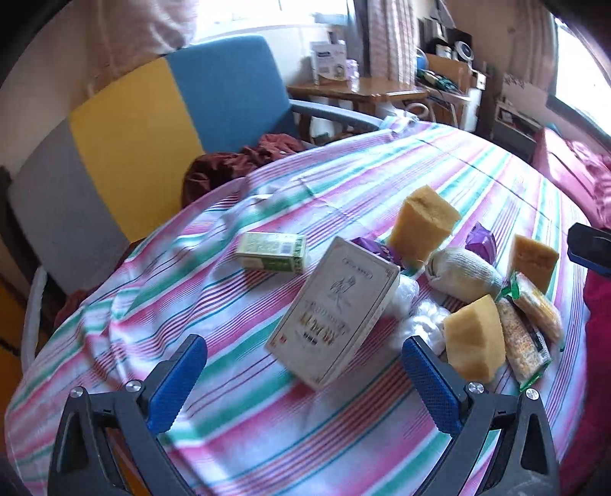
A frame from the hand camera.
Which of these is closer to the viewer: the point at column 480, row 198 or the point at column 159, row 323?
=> The point at column 159, row 323.
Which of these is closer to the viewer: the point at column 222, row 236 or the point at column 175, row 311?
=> The point at column 175, row 311.
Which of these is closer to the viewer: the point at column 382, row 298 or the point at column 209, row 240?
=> The point at column 382, row 298.
